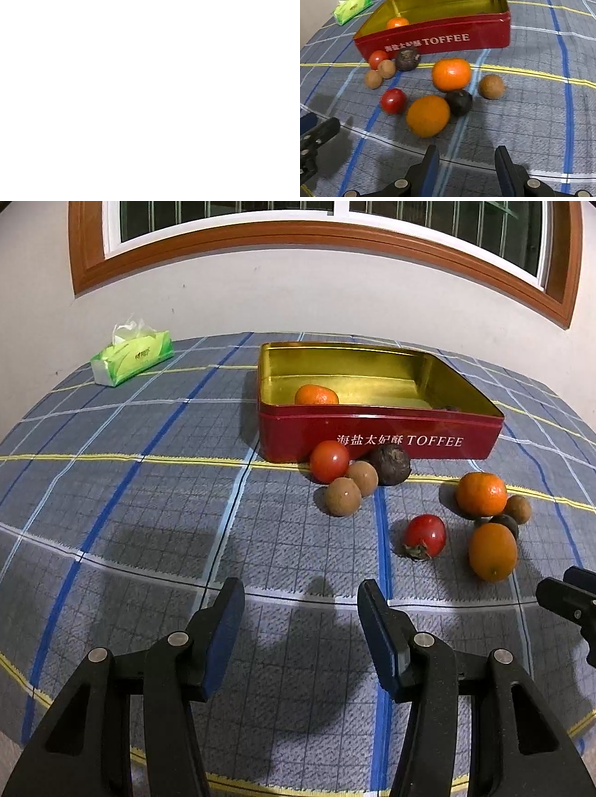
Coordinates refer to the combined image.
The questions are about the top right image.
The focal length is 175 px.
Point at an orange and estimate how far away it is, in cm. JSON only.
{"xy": [428, 116], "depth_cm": 14.3}
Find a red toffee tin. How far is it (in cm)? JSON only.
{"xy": [439, 41], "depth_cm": 21.8}
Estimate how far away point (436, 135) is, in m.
0.164
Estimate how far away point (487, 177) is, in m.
0.136
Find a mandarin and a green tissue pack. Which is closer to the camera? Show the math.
Mandarin: pixel (451, 73), depth ≈ 16.4 cm
Green tissue pack: pixel (353, 7), depth ≈ 40.9 cm
Depths: 16.4 < 40.9
Closer: mandarin
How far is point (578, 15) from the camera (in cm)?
26.5
